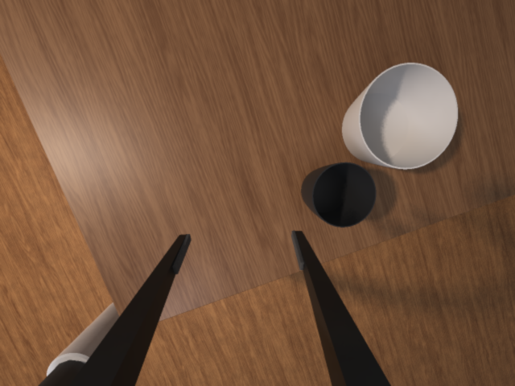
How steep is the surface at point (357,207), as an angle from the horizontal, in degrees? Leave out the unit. 86
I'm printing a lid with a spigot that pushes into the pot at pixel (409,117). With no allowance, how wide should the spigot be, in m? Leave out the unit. 0.140
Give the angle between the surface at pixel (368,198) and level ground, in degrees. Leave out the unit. 88
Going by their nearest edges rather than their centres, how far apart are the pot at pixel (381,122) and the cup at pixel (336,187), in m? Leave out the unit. 0.024
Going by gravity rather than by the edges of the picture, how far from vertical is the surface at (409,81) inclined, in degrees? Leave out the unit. 9
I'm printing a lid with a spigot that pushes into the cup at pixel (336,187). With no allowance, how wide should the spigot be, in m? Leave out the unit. 0.089
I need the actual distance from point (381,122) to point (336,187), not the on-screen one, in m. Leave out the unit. 0.137
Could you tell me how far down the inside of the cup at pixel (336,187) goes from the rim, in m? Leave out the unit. 0.074
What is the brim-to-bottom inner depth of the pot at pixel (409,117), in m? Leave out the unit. 0.074
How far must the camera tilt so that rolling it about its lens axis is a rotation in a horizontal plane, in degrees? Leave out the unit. 7
